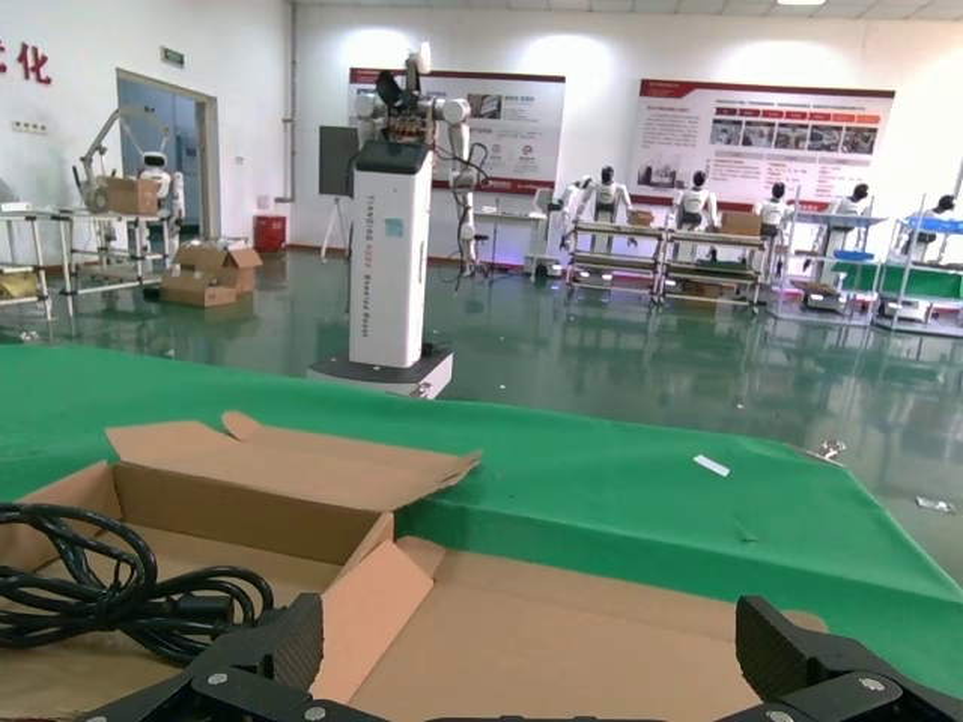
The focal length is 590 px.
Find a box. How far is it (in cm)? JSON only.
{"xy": [738, 224], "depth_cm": 562.3}
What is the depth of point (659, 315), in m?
5.277
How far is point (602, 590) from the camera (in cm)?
45.2
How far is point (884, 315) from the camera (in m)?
5.340
